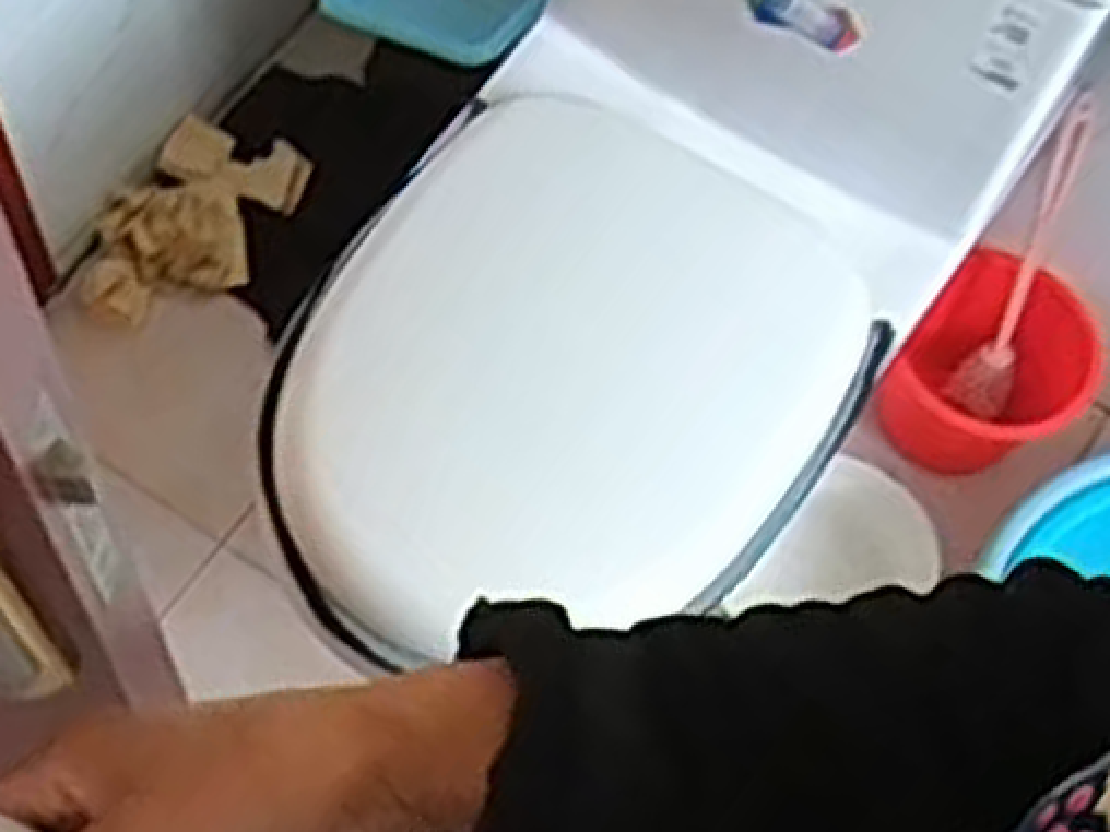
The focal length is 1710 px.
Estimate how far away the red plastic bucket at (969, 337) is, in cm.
147.0
